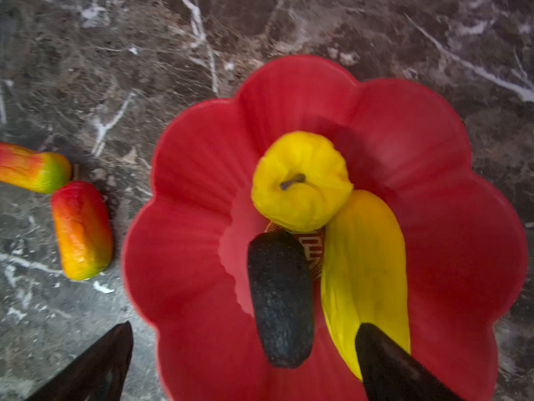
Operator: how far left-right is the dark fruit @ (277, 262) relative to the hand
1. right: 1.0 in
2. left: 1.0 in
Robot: 1
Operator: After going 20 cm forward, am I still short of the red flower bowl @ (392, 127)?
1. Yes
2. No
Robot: 2
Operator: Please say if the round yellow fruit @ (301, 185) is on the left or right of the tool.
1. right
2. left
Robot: 1
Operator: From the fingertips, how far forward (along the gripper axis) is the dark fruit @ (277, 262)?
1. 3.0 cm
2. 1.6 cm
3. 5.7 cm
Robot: 3
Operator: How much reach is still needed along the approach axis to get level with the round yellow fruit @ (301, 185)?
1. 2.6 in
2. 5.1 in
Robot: 1
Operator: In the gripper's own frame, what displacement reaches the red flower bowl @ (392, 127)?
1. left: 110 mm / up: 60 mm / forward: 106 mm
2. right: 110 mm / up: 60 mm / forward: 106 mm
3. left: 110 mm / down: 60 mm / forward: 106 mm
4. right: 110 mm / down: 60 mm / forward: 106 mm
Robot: 2
